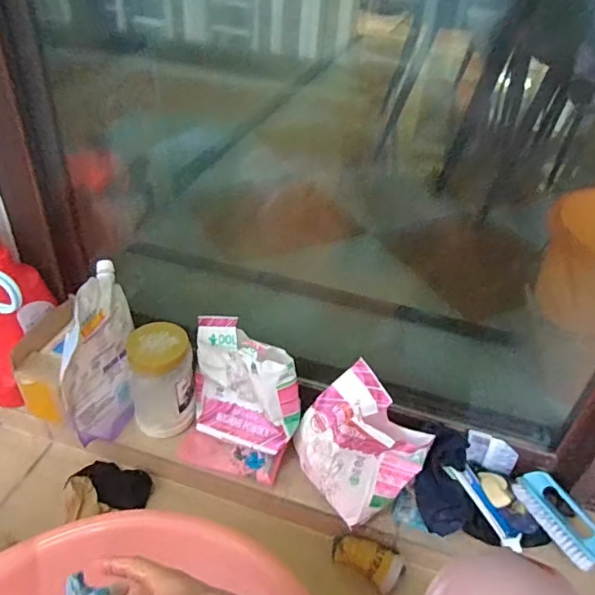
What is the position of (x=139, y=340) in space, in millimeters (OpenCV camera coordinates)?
(-244, 66, 792)

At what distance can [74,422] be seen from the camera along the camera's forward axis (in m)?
0.79

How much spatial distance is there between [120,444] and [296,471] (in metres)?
0.30

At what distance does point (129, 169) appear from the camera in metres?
1.24

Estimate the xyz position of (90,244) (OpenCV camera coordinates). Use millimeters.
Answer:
(-370, -94, 919)

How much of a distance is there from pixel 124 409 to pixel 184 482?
15.6cm

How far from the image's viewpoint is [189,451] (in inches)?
32.62

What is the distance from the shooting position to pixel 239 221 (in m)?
1.35

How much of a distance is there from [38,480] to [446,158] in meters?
1.32

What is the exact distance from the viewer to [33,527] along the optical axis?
31.90 inches

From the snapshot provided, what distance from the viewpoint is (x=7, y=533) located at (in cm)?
78.2

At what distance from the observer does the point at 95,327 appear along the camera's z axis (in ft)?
2.48

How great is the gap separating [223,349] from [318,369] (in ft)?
0.55

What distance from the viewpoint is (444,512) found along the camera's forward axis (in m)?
0.73

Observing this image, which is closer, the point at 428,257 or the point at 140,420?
the point at 140,420

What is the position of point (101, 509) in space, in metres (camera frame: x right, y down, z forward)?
(-0.305, 0.330, 0.801)

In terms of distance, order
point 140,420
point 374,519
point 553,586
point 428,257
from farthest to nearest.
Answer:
point 428,257 → point 140,420 → point 374,519 → point 553,586

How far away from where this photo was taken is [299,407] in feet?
2.57

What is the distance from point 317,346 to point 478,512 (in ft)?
1.18

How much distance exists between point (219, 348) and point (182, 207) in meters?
0.63

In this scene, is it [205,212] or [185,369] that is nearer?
[185,369]

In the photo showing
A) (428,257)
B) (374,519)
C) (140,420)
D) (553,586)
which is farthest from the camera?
(428,257)

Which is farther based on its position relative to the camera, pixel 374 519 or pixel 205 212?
pixel 205 212
